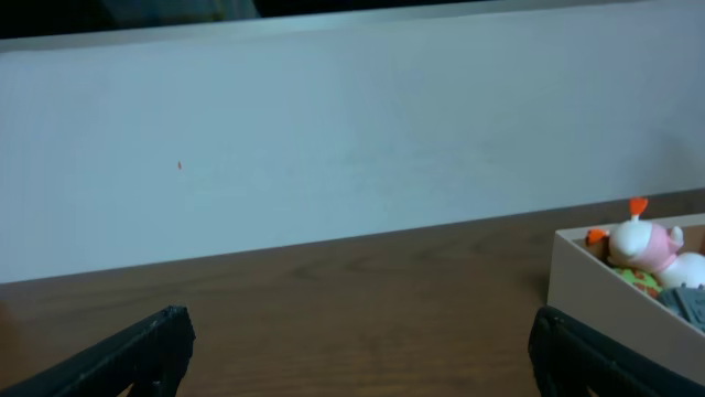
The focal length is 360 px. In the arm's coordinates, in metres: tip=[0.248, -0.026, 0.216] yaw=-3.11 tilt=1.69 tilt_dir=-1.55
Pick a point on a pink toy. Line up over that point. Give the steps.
Pink toy: at (644, 246)
Going straight down, the gripper lands: below the image
Gap right in the image ≈ 0.280 m
Gap up in the image ≈ 0.240 m
Image right, in the arm's axes = (cos(yaw), sin(yaw)) = (cos(-3.11), sin(-3.11)) = (-1.000, -0.032)
Image up, in the arm's axes = (-sin(yaw), cos(yaw)) = (0.032, -1.000)
Move = gap right × image right + gap up × image up = 0.280 × (-1.000, -0.032) + 0.240 × (0.032, -1.000) = (-0.272, -0.249) m
Goal = tip + move = (0.248, -0.026) + (-0.272, -0.249) = (-0.024, -0.275) m
Length of the move = √((-0.272)² + (-0.249)²) = 0.369 m
Lined up before the move (within 0.02 m)? 0.369 ≥ 0.02, so no
